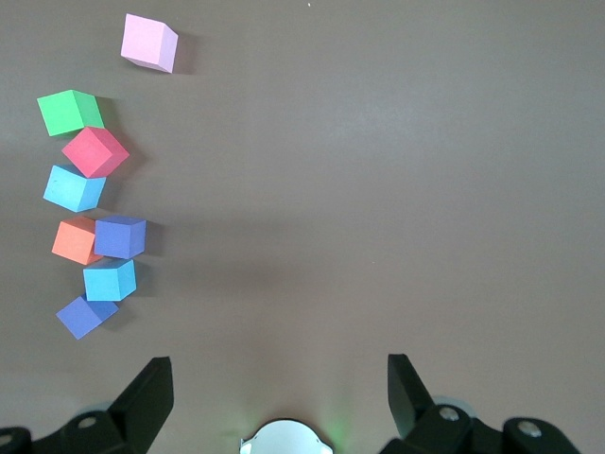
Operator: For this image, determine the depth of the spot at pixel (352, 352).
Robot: ~708 millimeters.
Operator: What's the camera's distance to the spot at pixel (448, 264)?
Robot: ~671 millimeters.
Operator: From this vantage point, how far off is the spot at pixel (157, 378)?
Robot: ~133 millimeters.
